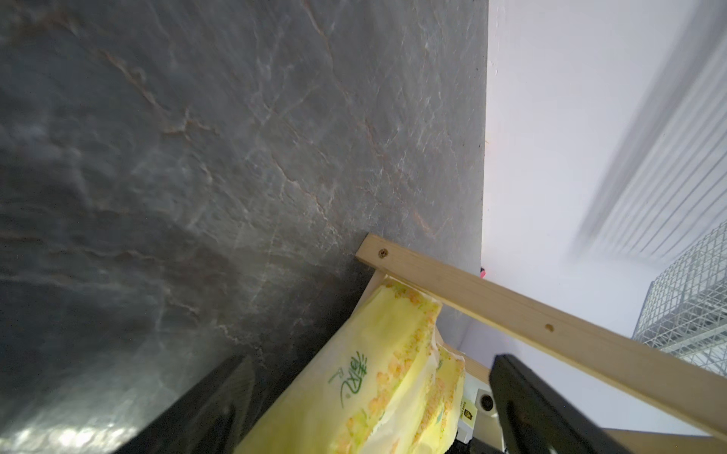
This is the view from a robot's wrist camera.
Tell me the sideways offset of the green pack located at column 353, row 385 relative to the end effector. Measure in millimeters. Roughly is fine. left: 6
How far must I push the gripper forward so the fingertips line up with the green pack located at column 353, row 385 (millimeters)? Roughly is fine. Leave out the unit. 10
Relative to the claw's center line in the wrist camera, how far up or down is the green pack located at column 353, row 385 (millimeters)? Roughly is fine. down: 26
